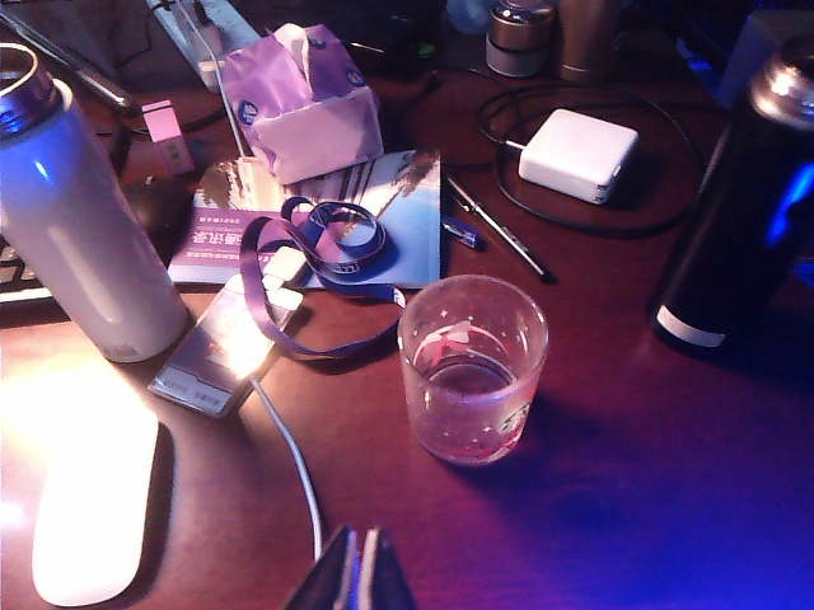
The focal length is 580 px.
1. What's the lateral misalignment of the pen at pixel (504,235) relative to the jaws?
Right by 2.9 in.
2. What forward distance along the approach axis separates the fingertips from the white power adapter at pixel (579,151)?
16.7 in.
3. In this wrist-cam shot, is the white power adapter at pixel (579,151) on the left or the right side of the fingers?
Right.
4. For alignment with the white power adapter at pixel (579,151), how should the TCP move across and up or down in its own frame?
Right by 5.5 in; down by 1.7 in.
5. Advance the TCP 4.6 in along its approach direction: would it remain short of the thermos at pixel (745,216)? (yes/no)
Yes.
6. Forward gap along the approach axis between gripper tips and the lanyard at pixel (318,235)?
14.1 in.
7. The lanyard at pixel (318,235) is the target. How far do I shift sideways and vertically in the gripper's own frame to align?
Left by 2.8 in; down by 3.6 in.
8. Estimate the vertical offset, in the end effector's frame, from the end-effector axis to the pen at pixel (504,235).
Down by 3.6 in.
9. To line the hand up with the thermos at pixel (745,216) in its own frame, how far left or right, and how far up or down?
Right by 7.0 in; down by 1.0 in.
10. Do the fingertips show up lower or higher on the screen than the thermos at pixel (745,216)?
Lower.
